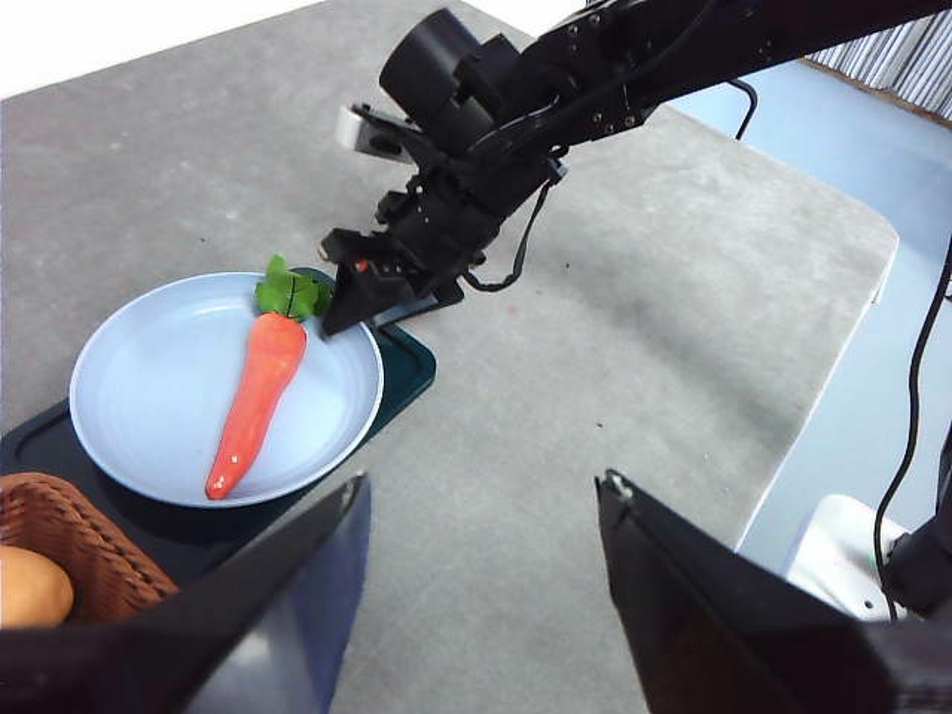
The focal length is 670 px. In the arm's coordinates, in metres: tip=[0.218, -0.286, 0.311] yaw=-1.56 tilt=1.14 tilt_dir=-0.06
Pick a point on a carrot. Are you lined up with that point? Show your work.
Carrot: at (258, 394)
Spot straight below the gripper: below the image
Offset right in the image ≈ -0.122 m
Offset up in the image ≈ 0.241 m
Image right, in the arm's axes = (cos(yaw), sin(yaw)) = (cos(-1.56), sin(-1.56)) = (0.011, -1.000)
Image up, in the arm's axes = (-sin(yaw), cos(yaw)) = (1.000, 0.011)
Move = offset right * image right + offset up * image up = -0.122 * (0.011, -1.000) + 0.241 * (1.000, 0.011) = (0.240, 0.125) m
New position = tip + move = (0.218, -0.286) + (0.240, 0.125) = (0.458, -0.161) m
Distance to move = sqrt(0.240^2 + 0.125^2) = 0.271 m
Lined up (within 0.02 m)? 0.271 >= 0.02, so no
